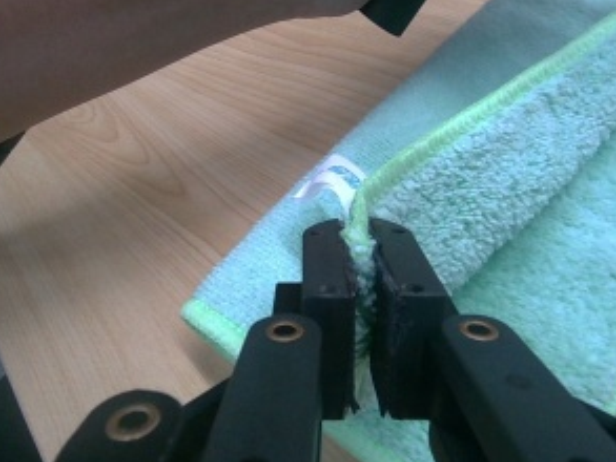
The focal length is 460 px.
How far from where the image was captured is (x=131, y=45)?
0.158 m

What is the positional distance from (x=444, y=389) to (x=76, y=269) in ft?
0.596

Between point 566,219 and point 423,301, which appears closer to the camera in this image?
point 423,301

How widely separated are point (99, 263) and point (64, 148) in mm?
112

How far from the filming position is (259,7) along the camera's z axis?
0.546ft

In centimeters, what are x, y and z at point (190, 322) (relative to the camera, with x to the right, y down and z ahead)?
(-3.9, 3.0, 15.1)

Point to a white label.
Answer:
[333,177]

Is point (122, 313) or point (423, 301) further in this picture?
point (122, 313)

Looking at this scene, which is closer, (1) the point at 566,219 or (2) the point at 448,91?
(1) the point at 566,219

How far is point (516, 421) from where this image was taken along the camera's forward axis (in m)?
0.051

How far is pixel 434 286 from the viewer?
0.077 metres

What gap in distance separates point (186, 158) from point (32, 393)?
125 millimetres

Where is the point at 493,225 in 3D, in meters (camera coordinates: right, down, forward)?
(0.054, -0.002, 0.132)

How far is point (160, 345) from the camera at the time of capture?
0.544ft

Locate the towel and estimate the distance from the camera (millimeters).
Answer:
[553,190], 146 millimeters

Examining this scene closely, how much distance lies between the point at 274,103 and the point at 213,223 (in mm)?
86

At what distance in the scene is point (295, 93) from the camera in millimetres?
250

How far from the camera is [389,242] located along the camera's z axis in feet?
0.307

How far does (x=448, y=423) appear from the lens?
0.224 ft
